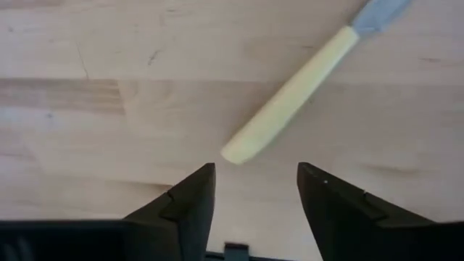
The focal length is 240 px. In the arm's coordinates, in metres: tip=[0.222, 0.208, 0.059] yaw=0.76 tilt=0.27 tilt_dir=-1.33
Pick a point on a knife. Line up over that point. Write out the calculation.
Knife: at (276, 116)
Spot straight below the gripper: (260, 117)
Offset right in the image ≈ 0.010 m
Offset up in the image ≈ 0.002 m
Image right, in the arm's axes = (cos(yaw), sin(yaw)) = (cos(0.76), sin(0.76)) = (0.725, 0.689)
Image up, in the arm's axes = (-sin(yaw), cos(yaw)) = (-0.689, 0.725)
Move = offset right × image right + offset up × image up = 0.010 × (0.725, 0.689) + 0.002 × (-0.689, 0.725) = (0.006, 0.008) m
Target = tip + move = (0.222, 0.208) + (0.006, 0.008) = (0.228, 0.216) m
Length of the move = √(0.006² + 0.008²) = 0.010 m
Already lined up (within 0.02 m)? 0.010 < 0.02, so yes
